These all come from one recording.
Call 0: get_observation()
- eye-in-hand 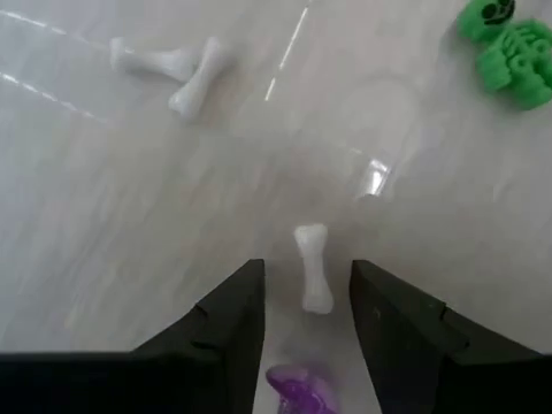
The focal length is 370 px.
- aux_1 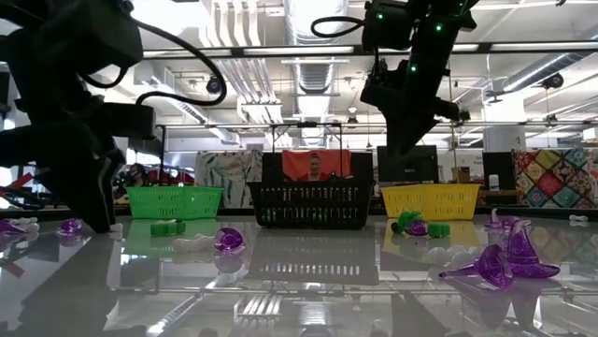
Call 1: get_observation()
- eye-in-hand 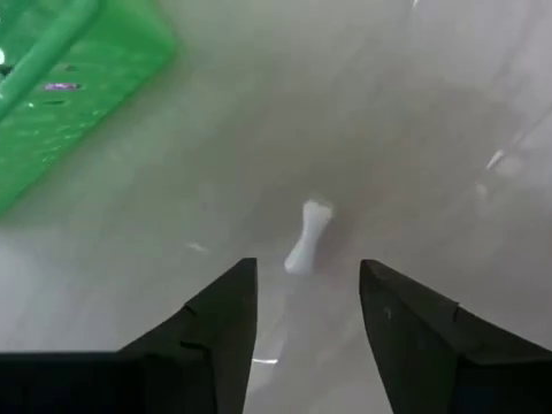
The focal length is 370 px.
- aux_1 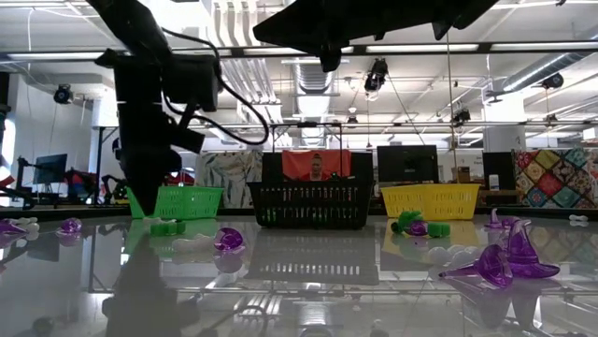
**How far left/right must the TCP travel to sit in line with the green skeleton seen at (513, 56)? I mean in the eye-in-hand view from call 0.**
About 5.3 centimeters right.

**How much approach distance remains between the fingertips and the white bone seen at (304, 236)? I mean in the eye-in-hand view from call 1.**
Roughly 1.8 centimeters ahead of the tips.

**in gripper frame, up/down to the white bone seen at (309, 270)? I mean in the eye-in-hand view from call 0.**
The white bone seen at (309, 270) is 0.3 centimeters up.

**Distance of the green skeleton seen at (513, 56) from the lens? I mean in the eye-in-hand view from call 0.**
Maybe 9.7 centimeters.

